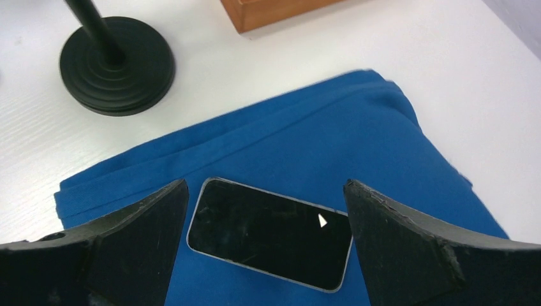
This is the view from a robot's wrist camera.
right shift needed to reach the blue cloth at pixel (383, 146)? True or false? True
How far forward, along the gripper's axis, is the blue cloth at pixel (383, 146) from the tips of the jaws, in inches? 3.8
